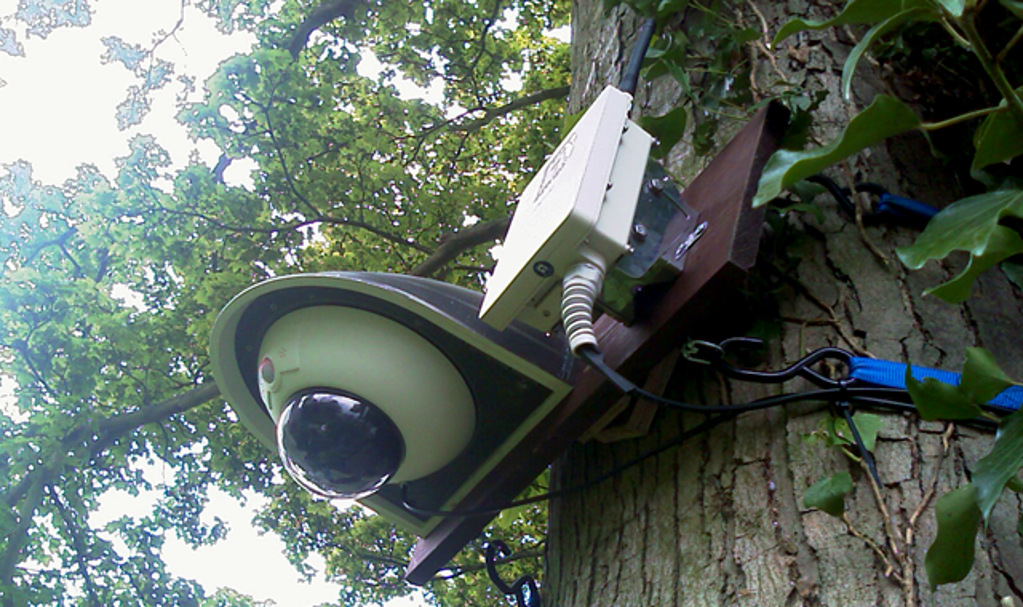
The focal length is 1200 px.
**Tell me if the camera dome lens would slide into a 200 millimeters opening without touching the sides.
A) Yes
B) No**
A

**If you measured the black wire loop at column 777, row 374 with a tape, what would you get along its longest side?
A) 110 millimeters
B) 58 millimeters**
A

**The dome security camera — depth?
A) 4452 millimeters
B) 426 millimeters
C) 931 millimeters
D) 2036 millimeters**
C

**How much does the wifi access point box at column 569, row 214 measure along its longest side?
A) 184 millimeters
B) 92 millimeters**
A

